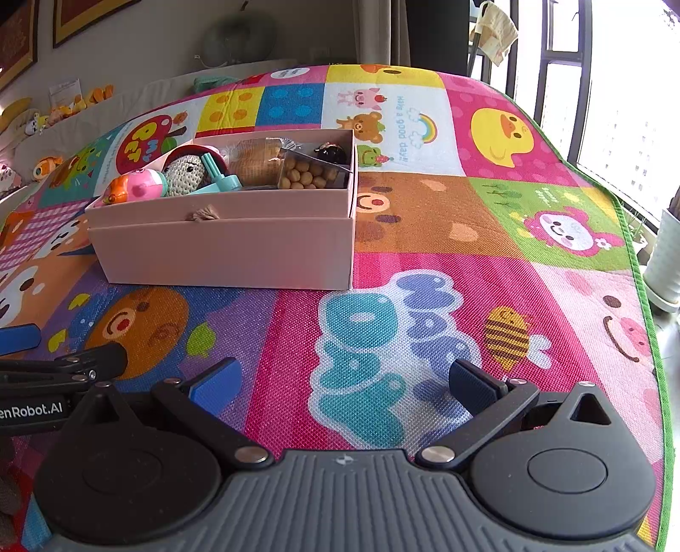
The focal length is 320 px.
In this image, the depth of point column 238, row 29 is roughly 899 millimetres.
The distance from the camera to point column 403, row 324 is 181 millimetres.
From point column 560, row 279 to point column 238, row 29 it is 1374 millimetres.
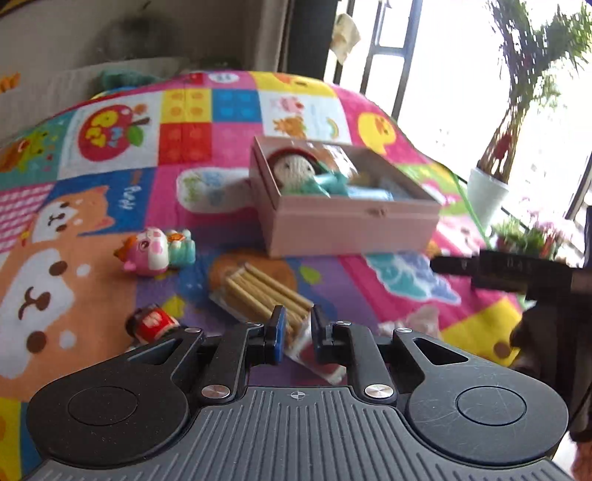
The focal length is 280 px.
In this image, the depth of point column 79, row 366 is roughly 135 millimetres.
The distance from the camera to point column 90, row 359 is 142 millimetres.
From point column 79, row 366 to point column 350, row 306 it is 226 millimetres.
